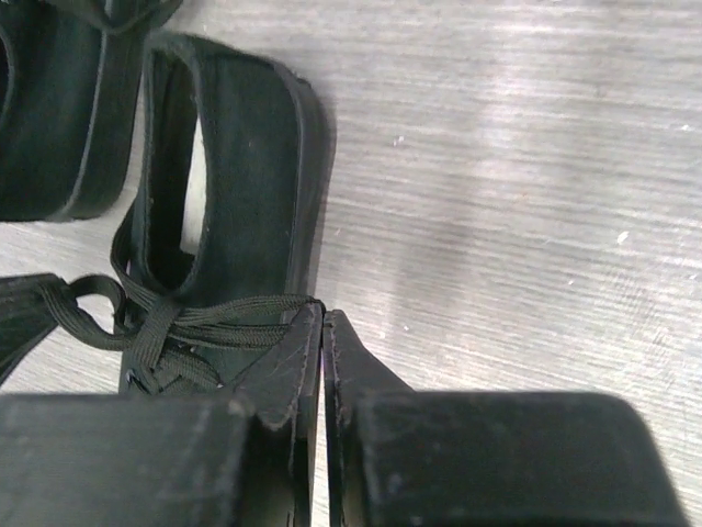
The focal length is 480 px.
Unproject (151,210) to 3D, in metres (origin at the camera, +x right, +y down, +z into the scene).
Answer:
(-0.079, -0.021, 0.184)

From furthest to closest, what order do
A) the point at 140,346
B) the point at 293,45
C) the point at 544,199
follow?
the point at 293,45
the point at 544,199
the point at 140,346

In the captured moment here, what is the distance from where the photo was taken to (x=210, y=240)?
0.568ft

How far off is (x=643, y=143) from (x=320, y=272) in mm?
138

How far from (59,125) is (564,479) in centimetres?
25.3

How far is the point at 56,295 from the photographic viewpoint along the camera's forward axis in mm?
181

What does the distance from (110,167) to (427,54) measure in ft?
0.554

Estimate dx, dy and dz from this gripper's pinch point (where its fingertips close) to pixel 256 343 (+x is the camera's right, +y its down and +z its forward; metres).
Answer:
(-0.024, 0.011, 0.018)

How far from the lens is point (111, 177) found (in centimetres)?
24.7

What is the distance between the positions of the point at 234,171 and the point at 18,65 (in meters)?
0.122

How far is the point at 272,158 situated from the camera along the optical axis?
18.1cm

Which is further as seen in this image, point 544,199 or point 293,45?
point 293,45

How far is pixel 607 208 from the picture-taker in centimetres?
18.0

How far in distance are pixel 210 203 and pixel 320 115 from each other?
0.221 feet

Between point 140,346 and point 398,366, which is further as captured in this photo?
point 398,366

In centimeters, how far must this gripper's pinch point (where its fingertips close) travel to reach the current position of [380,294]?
7.0

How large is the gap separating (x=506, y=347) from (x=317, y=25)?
0.528 feet

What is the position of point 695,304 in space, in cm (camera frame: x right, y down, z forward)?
(12.4, 1.5, 17.4)

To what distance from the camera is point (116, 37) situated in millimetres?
218

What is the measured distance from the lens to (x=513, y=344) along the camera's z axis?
0.198 metres

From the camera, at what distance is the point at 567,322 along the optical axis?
19.0 centimetres

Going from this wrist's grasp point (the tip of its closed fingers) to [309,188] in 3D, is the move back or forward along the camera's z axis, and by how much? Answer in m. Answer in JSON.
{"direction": "forward", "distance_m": 0.046}

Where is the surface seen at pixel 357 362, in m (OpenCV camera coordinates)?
(0.001, 0.020, 0.098)

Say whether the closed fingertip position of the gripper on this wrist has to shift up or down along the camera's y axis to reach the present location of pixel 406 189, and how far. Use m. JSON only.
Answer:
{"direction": "up", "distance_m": 0.049}

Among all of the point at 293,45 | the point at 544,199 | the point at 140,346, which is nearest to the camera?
the point at 140,346

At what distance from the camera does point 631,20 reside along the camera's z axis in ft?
0.554

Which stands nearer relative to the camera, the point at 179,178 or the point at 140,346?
the point at 140,346
